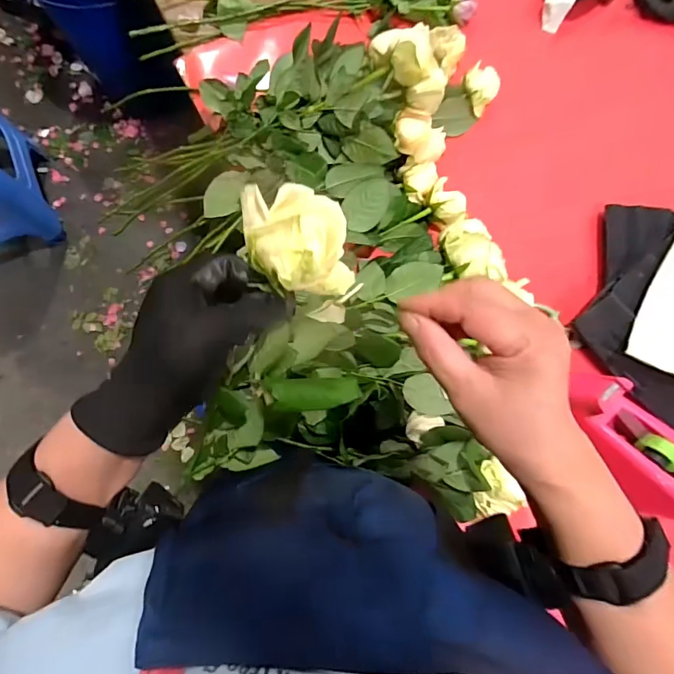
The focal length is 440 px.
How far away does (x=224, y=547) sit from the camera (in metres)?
0.220

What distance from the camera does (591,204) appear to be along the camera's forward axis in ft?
2.292

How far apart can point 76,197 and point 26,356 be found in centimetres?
55.7

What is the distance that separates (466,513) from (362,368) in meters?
0.209

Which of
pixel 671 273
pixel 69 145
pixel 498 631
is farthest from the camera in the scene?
pixel 69 145

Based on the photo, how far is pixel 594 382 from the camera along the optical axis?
56.4cm

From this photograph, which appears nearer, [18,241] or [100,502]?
[100,502]

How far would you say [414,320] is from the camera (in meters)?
0.274

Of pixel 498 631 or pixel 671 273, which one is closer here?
pixel 498 631

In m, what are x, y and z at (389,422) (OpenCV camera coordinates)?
(0.060, 0.104, 0.550)

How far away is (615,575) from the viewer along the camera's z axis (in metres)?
0.271

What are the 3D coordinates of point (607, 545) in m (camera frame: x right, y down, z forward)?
(0.150, 0.117, 0.270)

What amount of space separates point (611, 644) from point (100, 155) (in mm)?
1704

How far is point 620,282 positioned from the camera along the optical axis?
0.645 meters

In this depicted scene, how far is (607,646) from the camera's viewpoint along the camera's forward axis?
0.924 ft

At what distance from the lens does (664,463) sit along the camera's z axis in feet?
1.840

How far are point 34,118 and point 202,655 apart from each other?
1.835 metres

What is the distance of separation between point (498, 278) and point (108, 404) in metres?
0.435

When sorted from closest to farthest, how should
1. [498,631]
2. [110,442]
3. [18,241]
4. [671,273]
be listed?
[498,631] → [110,442] → [671,273] → [18,241]

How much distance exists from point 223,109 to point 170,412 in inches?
18.86

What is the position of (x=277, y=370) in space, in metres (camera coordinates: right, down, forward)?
(-0.046, 0.024, 0.318)

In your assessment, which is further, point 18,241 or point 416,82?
point 18,241

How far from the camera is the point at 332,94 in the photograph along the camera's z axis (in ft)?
1.788
